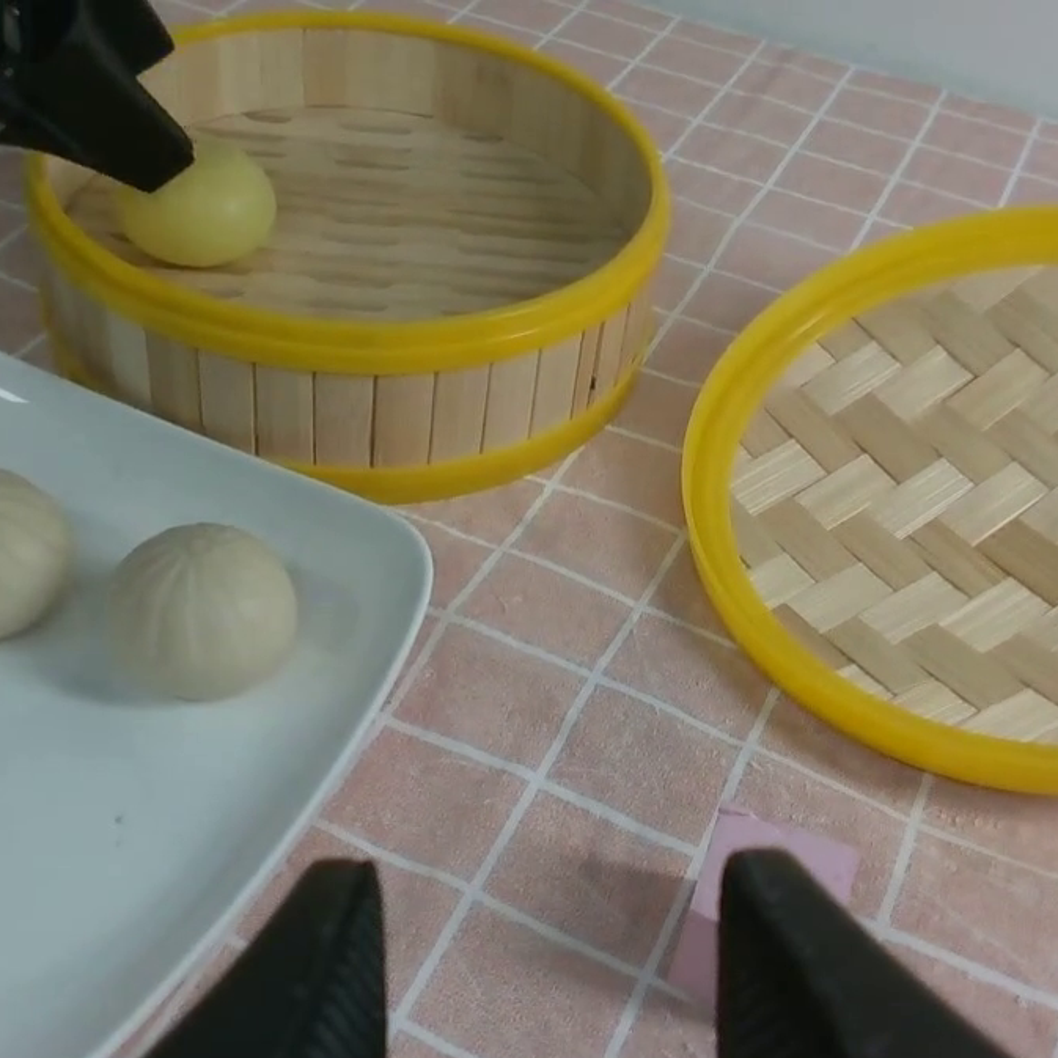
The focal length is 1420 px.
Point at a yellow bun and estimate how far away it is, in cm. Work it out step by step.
Position in the image: (198, 225)
Edge pixels: (141, 249), (262, 170)
Size in pixels = sqrt((262 - 141)^2 + (249 - 170)^2) = 145 px
True size: about 5.0 cm
Depth = focal length * true size / size in pixels = 1420 * 5.0 / 145 = 49.0 cm
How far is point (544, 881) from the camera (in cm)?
36.8
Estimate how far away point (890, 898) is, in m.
0.372
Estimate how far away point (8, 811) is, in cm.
36.8
